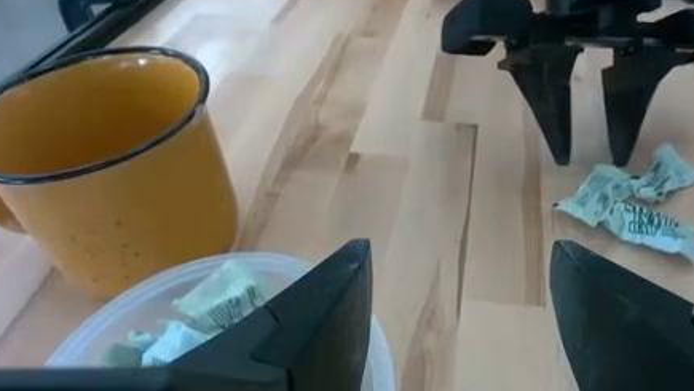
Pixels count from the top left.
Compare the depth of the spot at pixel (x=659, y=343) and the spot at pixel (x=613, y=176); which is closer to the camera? Closer: the spot at pixel (x=659, y=343)
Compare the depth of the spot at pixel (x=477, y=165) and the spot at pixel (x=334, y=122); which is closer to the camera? Closer: the spot at pixel (x=477, y=165)
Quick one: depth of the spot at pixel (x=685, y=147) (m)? It's 0.328 m away.
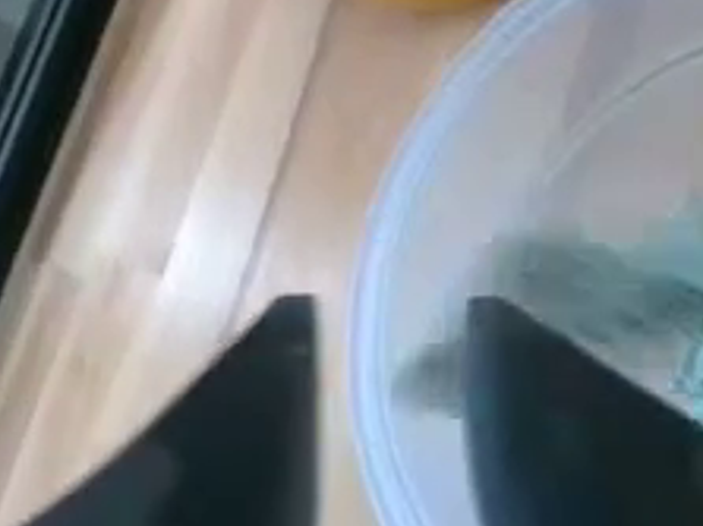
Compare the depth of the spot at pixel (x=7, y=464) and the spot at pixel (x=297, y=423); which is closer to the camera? Closer: the spot at pixel (x=297, y=423)
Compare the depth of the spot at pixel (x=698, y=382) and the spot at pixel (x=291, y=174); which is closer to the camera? Closer: the spot at pixel (x=698, y=382)
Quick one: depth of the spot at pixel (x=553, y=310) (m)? It's 0.174 m away.
